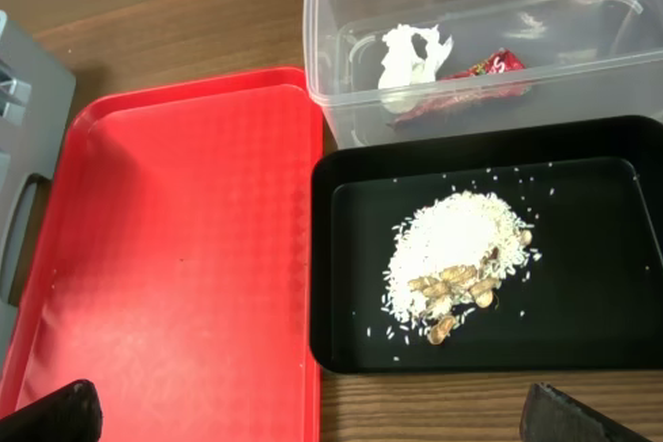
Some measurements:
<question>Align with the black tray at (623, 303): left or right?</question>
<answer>Confirmed: right.</answer>
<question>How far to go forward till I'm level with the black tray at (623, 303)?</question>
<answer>19.7 centimeters ahead.</answer>
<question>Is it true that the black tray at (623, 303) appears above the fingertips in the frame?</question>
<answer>Yes.</answer>
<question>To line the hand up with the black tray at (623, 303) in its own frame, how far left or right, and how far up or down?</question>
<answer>Move the gripper 22.3 centimeters right and 9.9 centimeters down.</answer>
